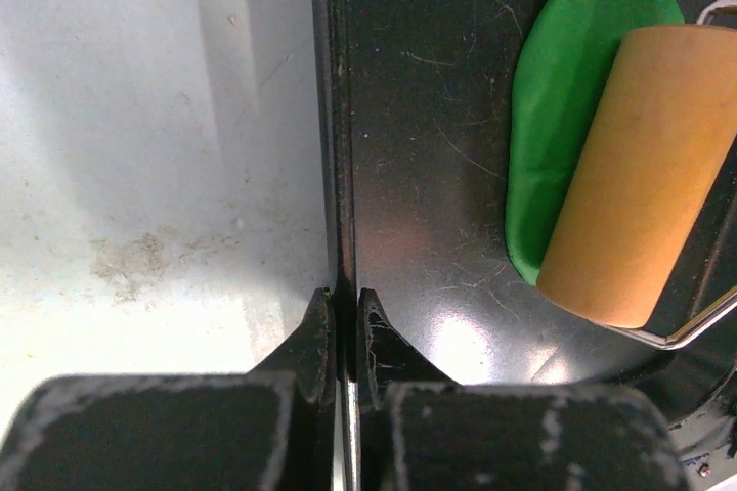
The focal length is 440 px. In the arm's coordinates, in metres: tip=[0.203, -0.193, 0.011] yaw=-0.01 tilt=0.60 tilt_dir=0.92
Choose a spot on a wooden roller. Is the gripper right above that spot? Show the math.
Wooden roller: pixel (689, 69)
Going straight down, the gripper lands at: (341, 289)
Gap right in the picture ≈ 0.096 m
Gap up in the picture ≈ 0.073 m
Picture right, in the arm's axes = (cos(yaw), sin(yaw)) = (cos(-0.01), sin(-0.01)) = (1.000, -0.010)
Picture up, in the arm's axes = (-sin(yaw), cos(yaw)) = (0.010, 1.000)
Move = gap right · picture right + gap up · picture up = 0.096 · (1.000, -0.010) + 0.073 · (0.010, 1.000) = (0.097, 0.072) m
New position = tip + move = (0.203, -0.193) + (0.097, 0.072) = (0.300, -0.121) m
Length of the move = √(0.097² + 0.072²) = 0.121 m
Lined up (within 0.02 m)? 0.121 ≥ 0.02, so no
